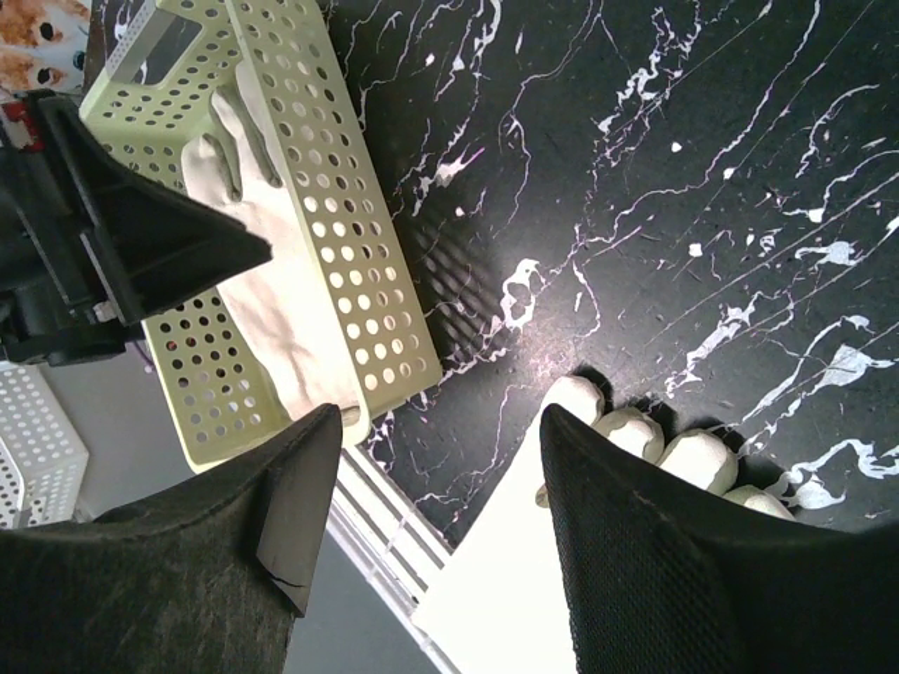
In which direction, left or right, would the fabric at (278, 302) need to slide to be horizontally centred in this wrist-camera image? Right
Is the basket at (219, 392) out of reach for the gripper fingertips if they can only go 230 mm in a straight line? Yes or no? Yes
